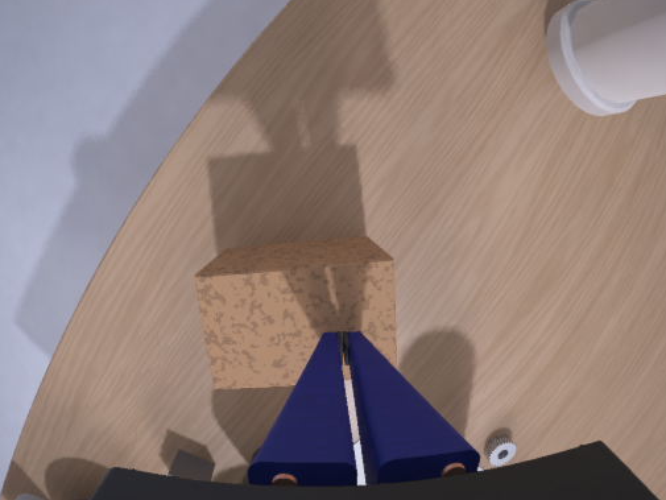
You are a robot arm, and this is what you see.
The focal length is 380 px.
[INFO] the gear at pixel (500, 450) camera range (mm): 261
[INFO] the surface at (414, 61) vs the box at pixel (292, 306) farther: surface at (414, 61)
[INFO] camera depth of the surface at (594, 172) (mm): 240
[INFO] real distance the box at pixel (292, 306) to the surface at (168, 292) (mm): 112
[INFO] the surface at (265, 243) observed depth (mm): 231
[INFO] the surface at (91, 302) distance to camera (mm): 229
